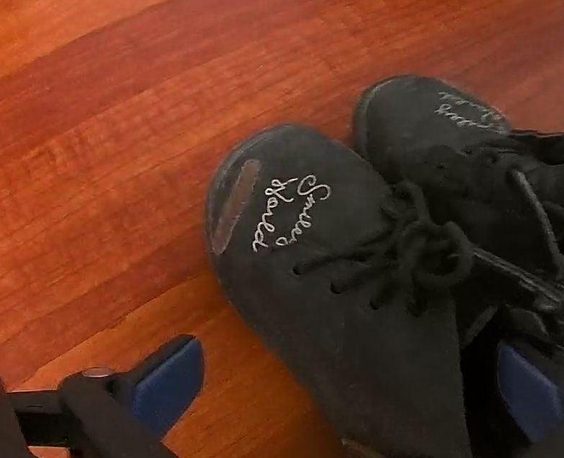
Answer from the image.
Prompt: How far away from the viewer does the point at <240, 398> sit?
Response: 20.4 cm

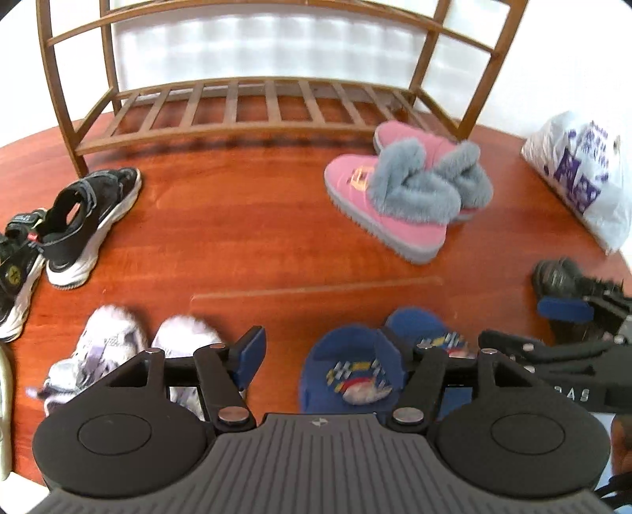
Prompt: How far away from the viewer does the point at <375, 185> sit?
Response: 31.8 cm

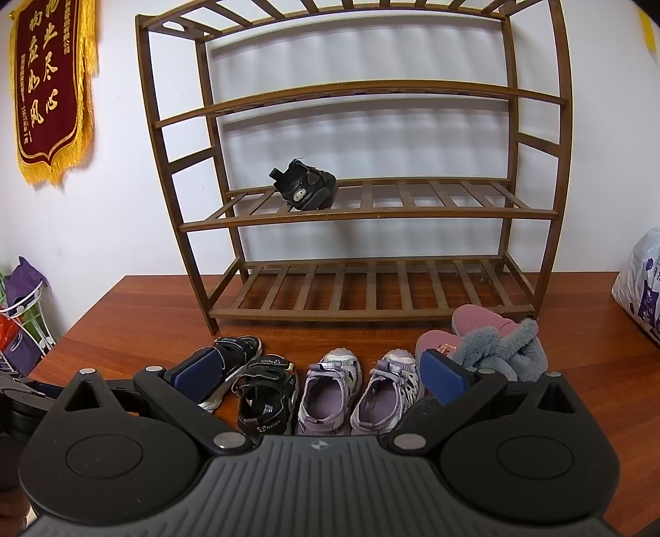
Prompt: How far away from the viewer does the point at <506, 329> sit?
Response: 39.2 cm

